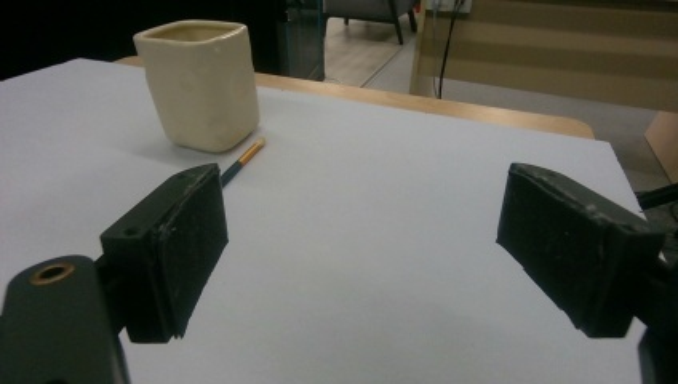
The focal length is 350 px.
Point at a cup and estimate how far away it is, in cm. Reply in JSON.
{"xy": [194, 52], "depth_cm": 28.6}
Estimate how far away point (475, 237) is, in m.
0.257
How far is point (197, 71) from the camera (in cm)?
29.5
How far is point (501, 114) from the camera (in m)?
0.474
